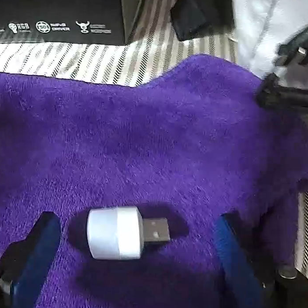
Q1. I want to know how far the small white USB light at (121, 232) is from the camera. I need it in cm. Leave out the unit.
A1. 10.5

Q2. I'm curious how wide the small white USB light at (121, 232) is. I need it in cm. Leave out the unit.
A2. 2.3

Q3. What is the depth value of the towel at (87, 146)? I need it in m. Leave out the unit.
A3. 0.142

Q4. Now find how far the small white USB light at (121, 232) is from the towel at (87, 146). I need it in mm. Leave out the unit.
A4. 54

